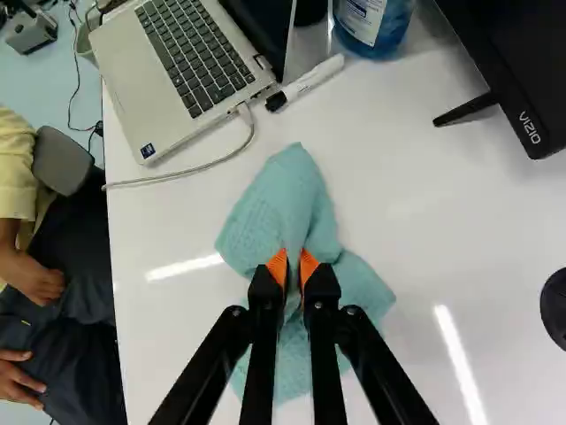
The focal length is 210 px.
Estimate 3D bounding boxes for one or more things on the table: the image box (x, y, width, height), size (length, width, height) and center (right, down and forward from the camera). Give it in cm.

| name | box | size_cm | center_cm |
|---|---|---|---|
| white marker | [265, 54, 79, 58] | [11.8, 1.7, 1.5] | [3.0, -16.7, 28.2] |

